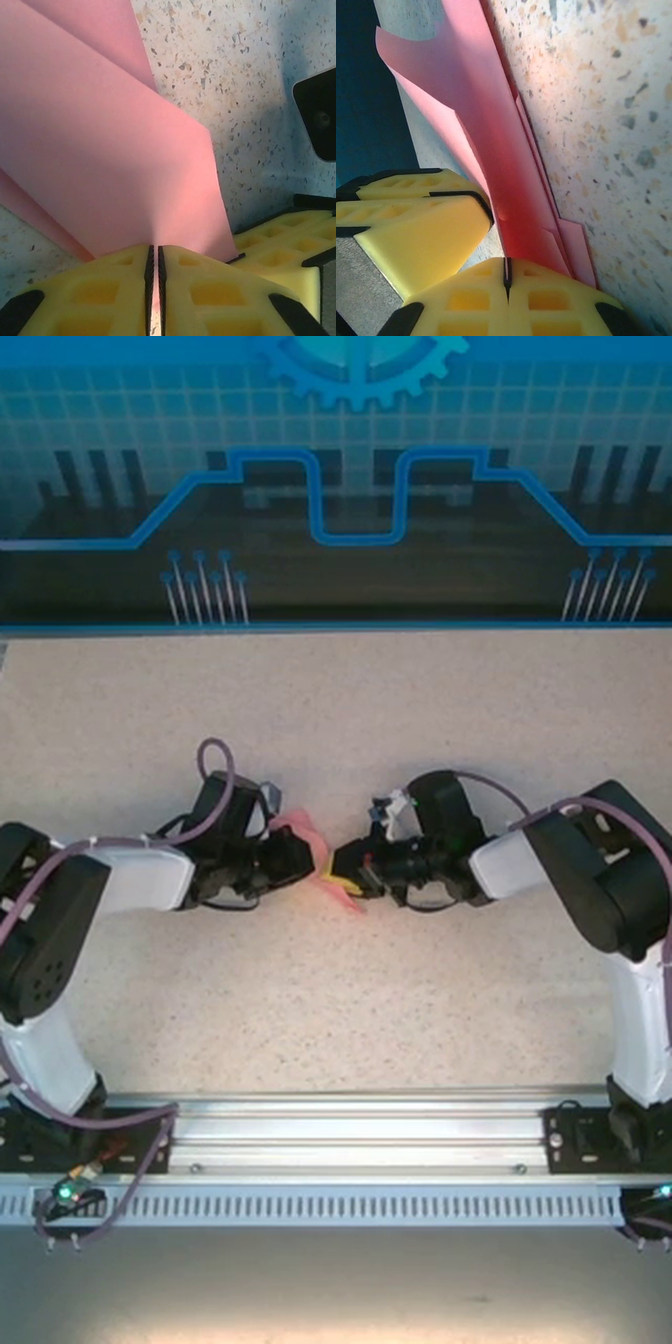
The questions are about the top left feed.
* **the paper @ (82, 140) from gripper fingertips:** 4.2 centimetres
